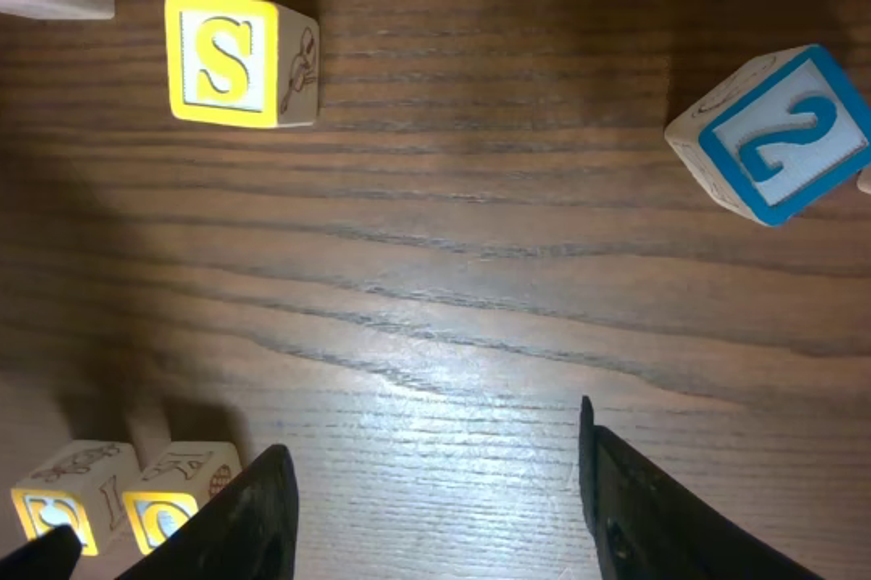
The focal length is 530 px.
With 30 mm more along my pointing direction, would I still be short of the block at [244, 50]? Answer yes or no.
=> yes
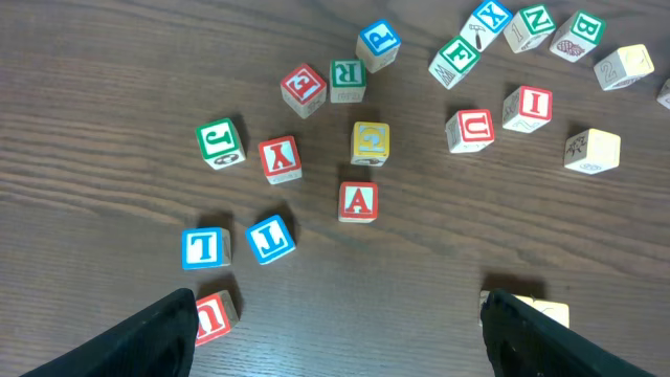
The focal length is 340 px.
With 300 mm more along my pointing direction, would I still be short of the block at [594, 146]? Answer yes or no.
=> no
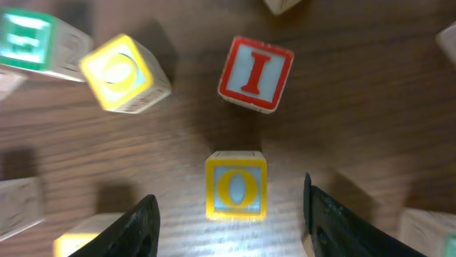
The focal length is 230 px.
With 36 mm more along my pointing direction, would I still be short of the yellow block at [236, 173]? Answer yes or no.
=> no
